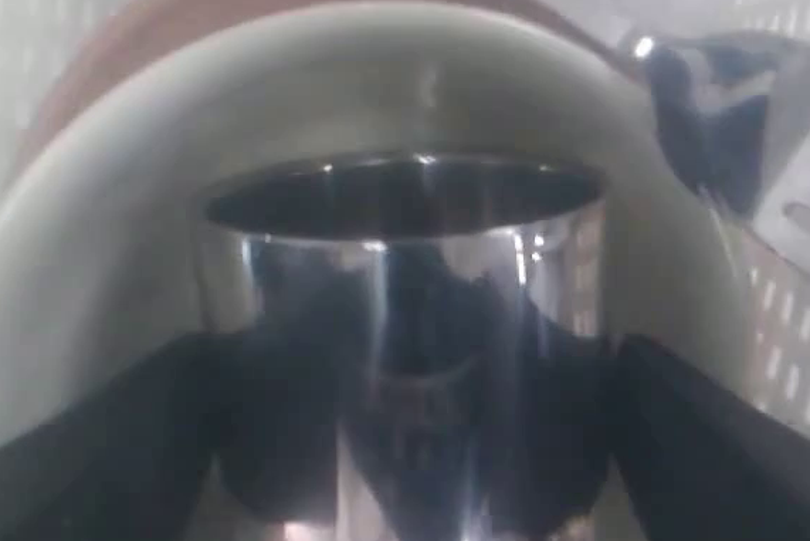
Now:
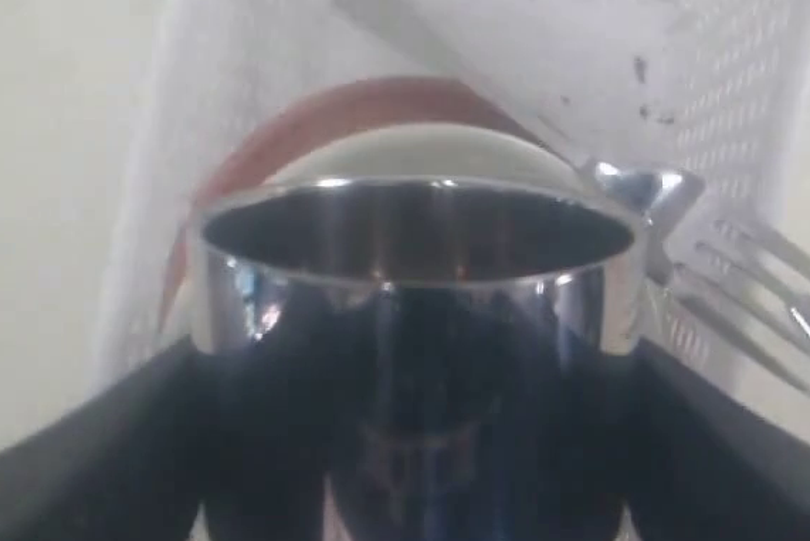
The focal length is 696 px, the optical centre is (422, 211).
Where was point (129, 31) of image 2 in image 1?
out of view
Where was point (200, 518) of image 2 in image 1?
on the gripper
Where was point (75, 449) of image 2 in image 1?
on the gripper
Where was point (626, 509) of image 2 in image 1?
on the gripper
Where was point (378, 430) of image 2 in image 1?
moved
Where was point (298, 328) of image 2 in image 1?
moved
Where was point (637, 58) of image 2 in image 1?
out of view
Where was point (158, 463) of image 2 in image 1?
on the gripper
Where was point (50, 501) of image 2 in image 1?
on the gripper
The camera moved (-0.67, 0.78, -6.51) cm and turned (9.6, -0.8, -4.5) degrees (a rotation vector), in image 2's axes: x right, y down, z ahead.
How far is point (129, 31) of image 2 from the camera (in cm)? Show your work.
Same point in image 1: out of view, so can't triangulate
Depth ≈ 27.8 cm
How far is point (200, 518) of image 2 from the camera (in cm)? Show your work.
Same point in image 1: it moves with the camera, so can't triangulate
Depth ≈ 10.3 cm
